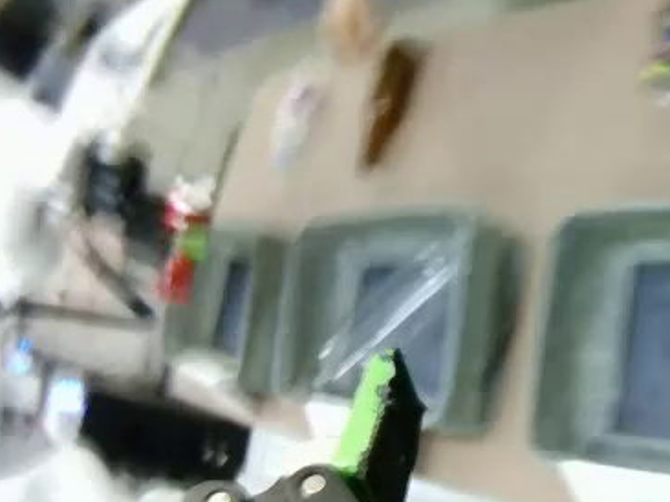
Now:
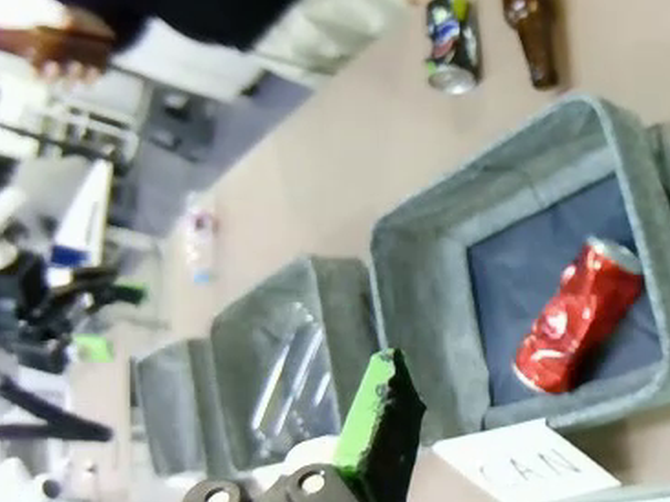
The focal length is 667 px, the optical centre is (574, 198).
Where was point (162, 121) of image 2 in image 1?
out of view
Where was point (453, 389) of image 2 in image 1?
[573, 400]
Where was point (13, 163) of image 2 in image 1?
out of view
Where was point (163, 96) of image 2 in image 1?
out of view
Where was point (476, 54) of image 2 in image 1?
out of view
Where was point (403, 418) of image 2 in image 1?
on the gripper
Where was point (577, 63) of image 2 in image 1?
out of view
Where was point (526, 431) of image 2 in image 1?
out of view
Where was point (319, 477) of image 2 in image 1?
on the gripper
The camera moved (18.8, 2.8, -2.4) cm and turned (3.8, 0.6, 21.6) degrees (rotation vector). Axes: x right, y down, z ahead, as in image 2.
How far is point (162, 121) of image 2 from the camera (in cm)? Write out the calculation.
Same point in image 1: out of view, so can't triangulate
Depth by eye ~ 323.1 cm
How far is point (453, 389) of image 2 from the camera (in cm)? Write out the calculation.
Same point in image 1: (573, 400)
Lens distortion: too large to triangulate
Depth by eye ~ 61.0 cm
